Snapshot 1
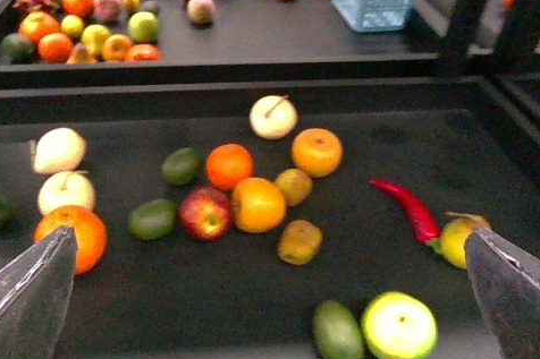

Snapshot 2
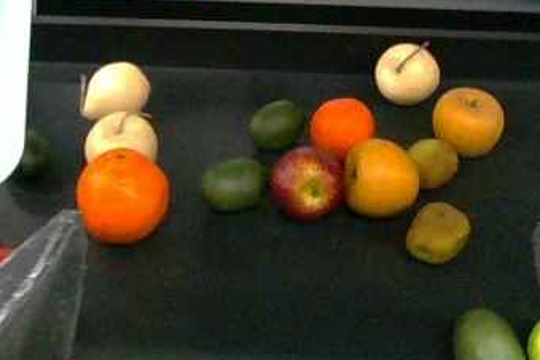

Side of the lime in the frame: right.
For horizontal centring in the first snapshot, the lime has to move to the right.
